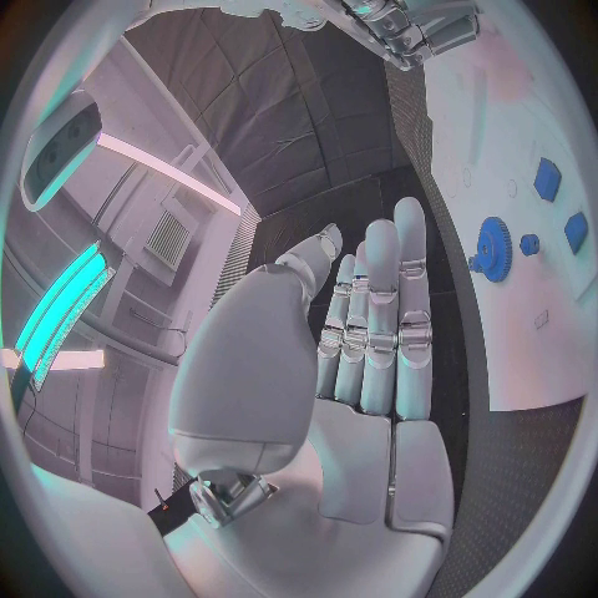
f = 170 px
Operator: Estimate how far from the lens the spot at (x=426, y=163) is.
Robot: The depth is 280mm.
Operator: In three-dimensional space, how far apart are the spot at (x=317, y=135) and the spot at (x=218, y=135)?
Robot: Best guess: 665mm.
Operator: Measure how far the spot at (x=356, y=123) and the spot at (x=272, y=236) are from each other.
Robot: Straight line: 800mm.
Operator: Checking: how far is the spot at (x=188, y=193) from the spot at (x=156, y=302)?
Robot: My estimate is 1123mm.
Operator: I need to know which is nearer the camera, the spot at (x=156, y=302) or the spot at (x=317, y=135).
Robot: The closer one is the spot at (x=317, y=135).
